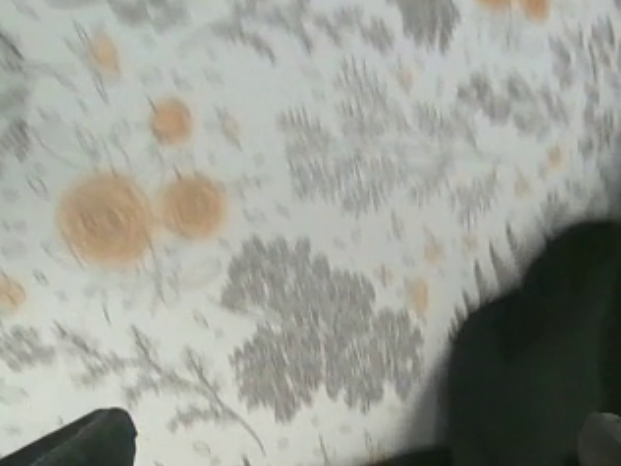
**How much farther away does point [409, 411] sit than point [118, 234]? Answer in m. No need to be exact.**
0.08m

**How much farther away does point [559, 295] sit than point [38, 22]? Answer in m. No need to be exact.**
0.11m

**How much farther away does point [354, 288] sit than point [112, 305]? Answer in m. No need to be exact.**
0.07m

**Point [112, 305] and point [38, 22]: distance? Answer in m. No need to be exact.**
0.12m

